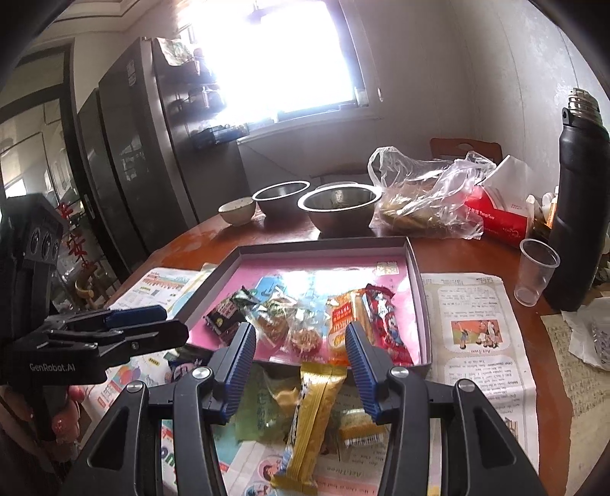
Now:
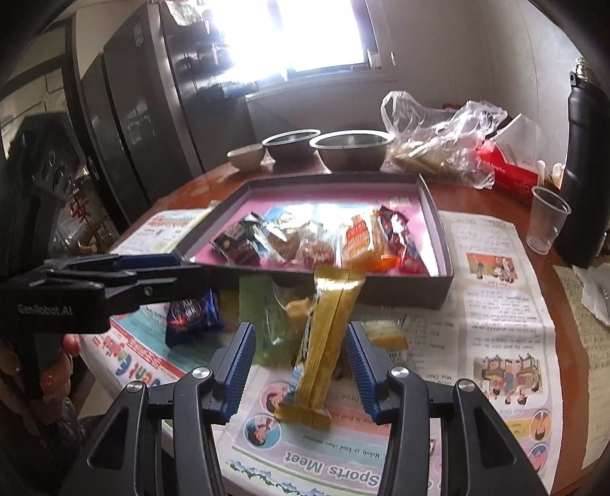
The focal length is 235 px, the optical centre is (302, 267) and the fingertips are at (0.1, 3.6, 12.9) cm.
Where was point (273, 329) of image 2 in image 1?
[266, 412]
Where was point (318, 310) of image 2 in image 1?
[304, 406]
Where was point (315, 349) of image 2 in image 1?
[301, 438]
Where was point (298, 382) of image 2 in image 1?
[288, 462]
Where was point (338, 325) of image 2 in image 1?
[321, 418]
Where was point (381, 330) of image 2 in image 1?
[360, 419]
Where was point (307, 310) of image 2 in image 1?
[294, 400]
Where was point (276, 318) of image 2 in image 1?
[268, 401]
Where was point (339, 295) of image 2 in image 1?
[322, 391]
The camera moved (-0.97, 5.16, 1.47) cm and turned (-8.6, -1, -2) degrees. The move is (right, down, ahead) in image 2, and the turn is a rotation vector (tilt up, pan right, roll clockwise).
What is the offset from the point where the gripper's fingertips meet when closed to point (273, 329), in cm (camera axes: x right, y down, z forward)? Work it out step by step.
Match in image 1: (266, 412)
Lens distortion: too large to triangulate
Estimated depth: about 18.5 cm
Right of the camera: about -2.4 cm
Down from the camera: about 5.1 cm
Offset = (right, down, depth) - fingertips = (-2.4, 5.1, 18.5) - (0.1, 3.6, 12.9) = (-2.5, 1.5, 5.6) cm
Between the fingers? no
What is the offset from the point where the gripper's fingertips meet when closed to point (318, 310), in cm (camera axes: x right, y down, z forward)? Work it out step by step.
Match in image 1: (304, 406)
Lens distortion: too large to triangulate
Estimated depth: about 15.6 cm
Right of the camera = (x - centre x) * depth / focal length = (318 - 302) * 15.6 / 235 = 1.1 cm
Down from the camera = (y - centre y) * depth / focal length = (310 - 267) * 15.6 / 235 = 2.9 cm
Offset = (right, down, depth) - fingertips = (1.1, 2.9, 15.6) - (0.1, 3.6, 12.9) = (1.0, -0.7, 2.7) cm
Between the fingers? no
